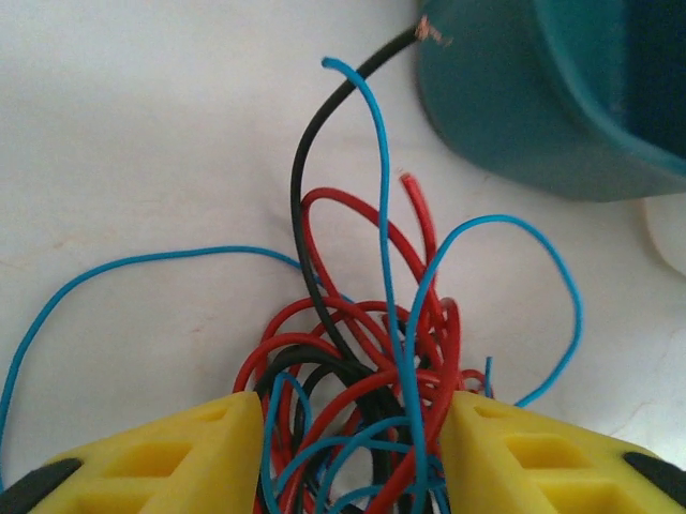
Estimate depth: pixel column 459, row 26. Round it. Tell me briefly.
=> Looks like 0.14 m.
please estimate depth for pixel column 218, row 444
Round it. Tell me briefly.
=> Around 0.07 m.
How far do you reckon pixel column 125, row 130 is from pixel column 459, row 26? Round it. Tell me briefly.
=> Roughly 0.11 m.
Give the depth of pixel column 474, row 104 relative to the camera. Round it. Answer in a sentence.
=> I'd say 0.14 m.
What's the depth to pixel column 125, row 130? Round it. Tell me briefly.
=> 0.12 m, roughly.
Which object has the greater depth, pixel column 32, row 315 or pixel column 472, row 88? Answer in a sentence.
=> Pixel column 472, row 88 is further.
